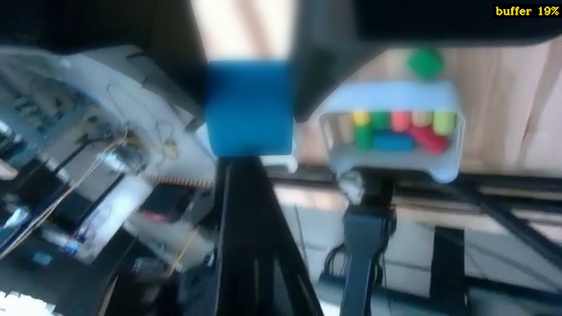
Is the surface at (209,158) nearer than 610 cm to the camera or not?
yes
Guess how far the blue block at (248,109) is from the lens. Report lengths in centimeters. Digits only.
9.5
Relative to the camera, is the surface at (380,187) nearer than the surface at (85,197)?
yes
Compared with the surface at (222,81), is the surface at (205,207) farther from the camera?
yes
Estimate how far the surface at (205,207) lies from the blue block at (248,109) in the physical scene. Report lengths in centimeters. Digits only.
10.7
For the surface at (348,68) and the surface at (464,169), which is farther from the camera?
surface at (464,169)
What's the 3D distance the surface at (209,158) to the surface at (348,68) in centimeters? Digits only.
254.9
